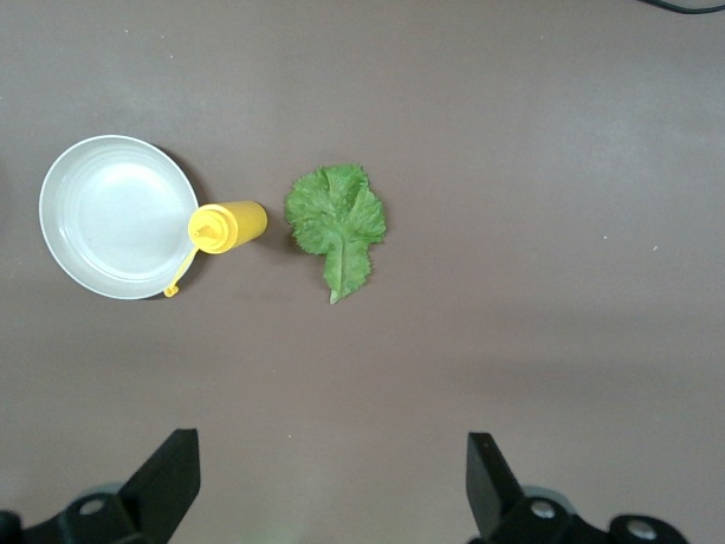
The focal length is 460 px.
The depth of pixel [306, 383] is 61.2 cm.
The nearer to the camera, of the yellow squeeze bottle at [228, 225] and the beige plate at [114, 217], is the yellow squeeze bottle.
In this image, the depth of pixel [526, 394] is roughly 60.3 cm.
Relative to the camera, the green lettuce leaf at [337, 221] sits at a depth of 55.4 cm.
